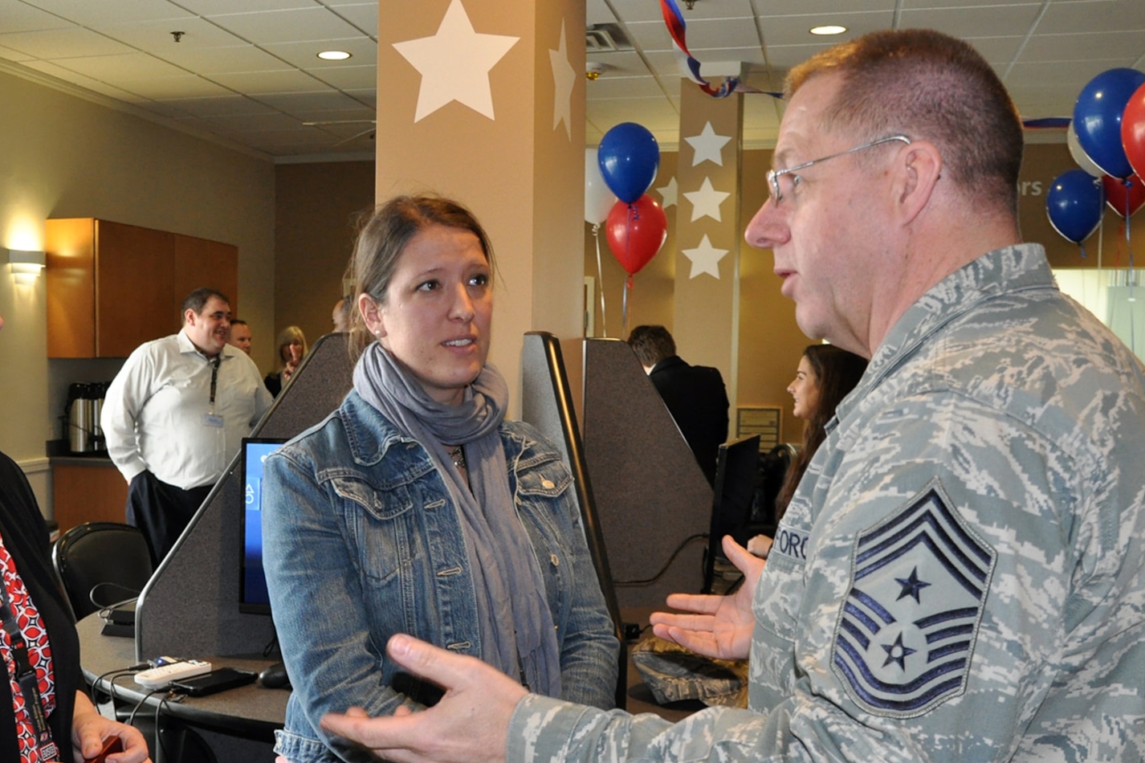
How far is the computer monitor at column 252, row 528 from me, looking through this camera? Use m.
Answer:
2.51 m
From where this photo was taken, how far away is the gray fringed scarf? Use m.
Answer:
1.89 m
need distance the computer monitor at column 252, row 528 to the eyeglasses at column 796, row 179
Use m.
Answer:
1.26 m
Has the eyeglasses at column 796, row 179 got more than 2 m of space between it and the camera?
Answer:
no
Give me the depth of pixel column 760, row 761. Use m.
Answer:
1.28 m
